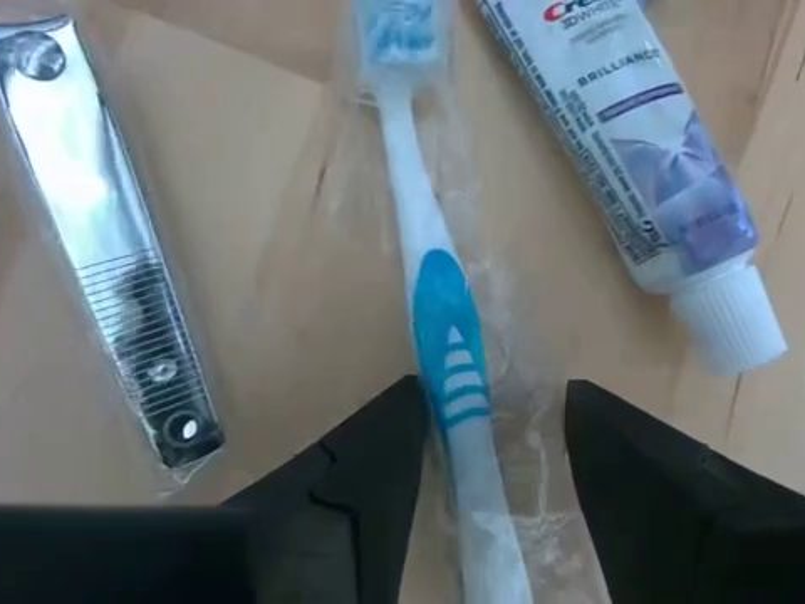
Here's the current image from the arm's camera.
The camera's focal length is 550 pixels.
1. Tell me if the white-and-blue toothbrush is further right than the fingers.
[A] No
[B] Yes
[A] No
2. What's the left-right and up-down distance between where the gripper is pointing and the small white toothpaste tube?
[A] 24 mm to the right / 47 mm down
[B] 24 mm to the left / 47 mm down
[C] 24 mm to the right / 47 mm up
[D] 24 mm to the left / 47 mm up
[C] 24 mm to the right / 47 mm up
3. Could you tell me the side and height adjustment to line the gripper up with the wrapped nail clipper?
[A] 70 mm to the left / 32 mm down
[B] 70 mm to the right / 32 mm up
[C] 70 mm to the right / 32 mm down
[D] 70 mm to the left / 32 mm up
[D] 70 mm to the left / 32 mm up
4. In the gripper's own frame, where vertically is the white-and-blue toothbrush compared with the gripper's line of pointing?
19 mm up
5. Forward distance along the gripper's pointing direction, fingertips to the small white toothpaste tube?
8 mm
